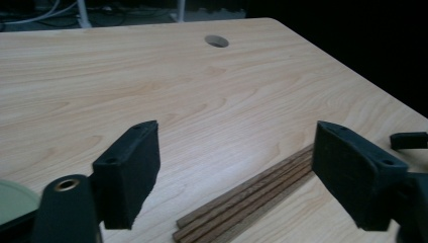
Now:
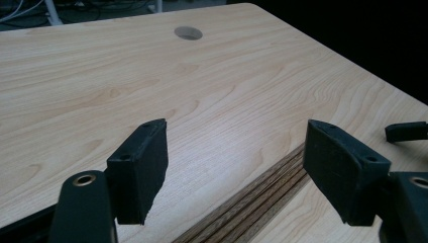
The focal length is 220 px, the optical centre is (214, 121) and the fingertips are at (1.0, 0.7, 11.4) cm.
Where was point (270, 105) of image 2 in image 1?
[287, 108]
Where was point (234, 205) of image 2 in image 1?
[243, 190]
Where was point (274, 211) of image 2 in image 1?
[286, 192]
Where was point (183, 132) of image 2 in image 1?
[212, 123]
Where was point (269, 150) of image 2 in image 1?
[285, 144]
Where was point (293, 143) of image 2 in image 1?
[306, 141]
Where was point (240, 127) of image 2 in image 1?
[260, 123]
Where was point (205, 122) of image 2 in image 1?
[231, 116]
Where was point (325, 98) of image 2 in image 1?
[337, 107]
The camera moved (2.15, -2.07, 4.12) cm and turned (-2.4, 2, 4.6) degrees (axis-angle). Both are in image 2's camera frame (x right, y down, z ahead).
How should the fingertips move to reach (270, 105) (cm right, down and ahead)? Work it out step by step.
Match in image 1: (287, 108)
Lens distortion: small
Without the rotation = (287, 108) rotated by (2.4, -2, -4.6) degrees = (277, 93)
Parallax in y = 93 - 105 = -12 px
Pixels from centre = 93 - 121 = -28 px
Depth = (focal length * move down - pixels from centre * move ahead) / parallax = (220 * (-2.07) - (-28) * 4.12) / (-12) = (-455.4 - (-115.36)) / (-12) = -340.04 / (-12) = 28.3 cm
Right of the camera = (x - centre x) * depth / focal length = (270 - 214) * 28.3 / 220 = 7.2 cm
Down from the camera = (y - centre y) * depth / focal length = (105 - 121) * 28.3 / 220 = -2.1 cm
From the fingertips = (right, down, depth) - fingertips = (7.2, -2.1, 28.3) - (1.0, 0.7, 11.4) = (6.2, -2.8, 16.9) cm
Between the fingers? no
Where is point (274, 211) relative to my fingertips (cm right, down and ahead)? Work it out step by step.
Match in image 1: (286, 192)
Lens distortion: small
Without the rotation = (286, 192) rotated by (2.4, -2, -4.6) degrees = (282, 176)
Parallax in y = 176 - 211 = -35 px
Pixels from centre = 176 - 121 = 55 px
Depth = (focal length * move down - pixels from centre * move ahead) / parallax = (220 * (-2.07) - 55 * 4.12) / (-35) = (-455.4 - 226.6) / (-35) = -682 / (-35) = 19.5 cm
Right of the camera = (x - centre x) * depth / focal length = (274 - 214) * 19.5 / 220 = 5.3 cm
Down from the camera = (y - centre y) * depth / focal length = (211 - 121) * 19.5 / 220 = 8.0 cm
From the fingertips = (right, down, depth) - fingertips = (5.3, 8.0, 19.5) - (1.0, 0.7, 11.4) = (4.3, 7.3, 8.1) cm
Between the fingers? no
